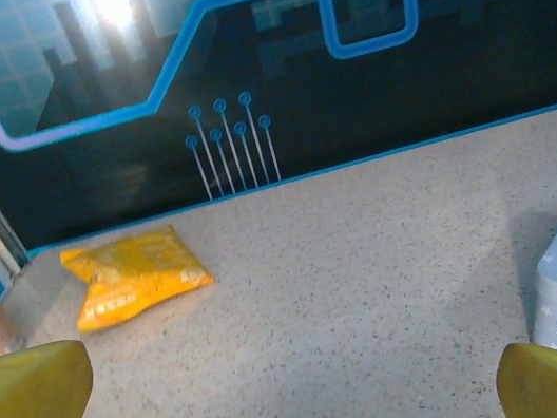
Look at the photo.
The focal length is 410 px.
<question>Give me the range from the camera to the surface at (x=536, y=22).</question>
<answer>The surface at (x=536, y=22) sits about 23.2 in away.</answer>
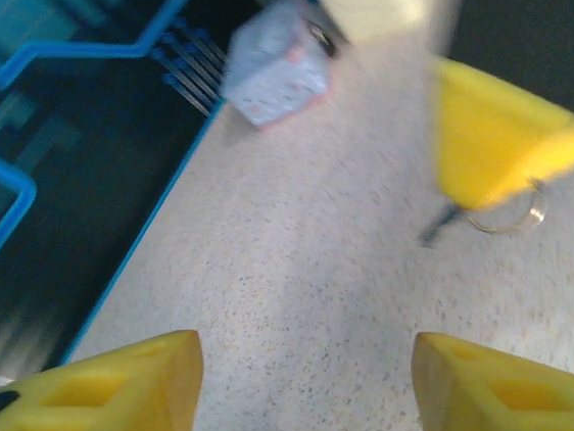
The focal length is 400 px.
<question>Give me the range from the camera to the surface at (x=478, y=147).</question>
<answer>The surface at (x=478, y=147) sits about 3.7 in away.</answer>
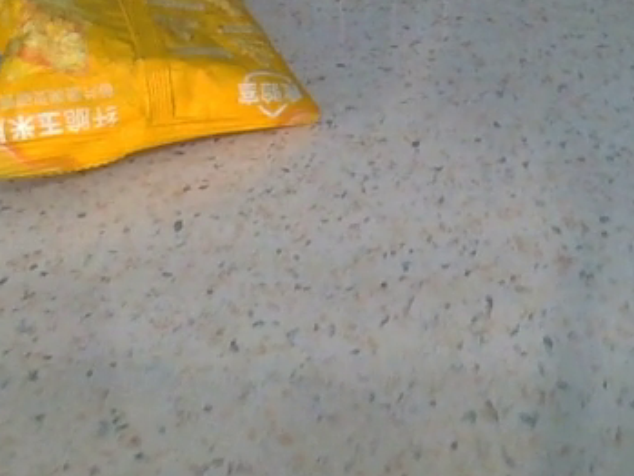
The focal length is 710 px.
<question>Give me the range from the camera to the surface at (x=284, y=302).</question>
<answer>The surface at (x=284, y=302) sits about 8.8 in away.</answer>
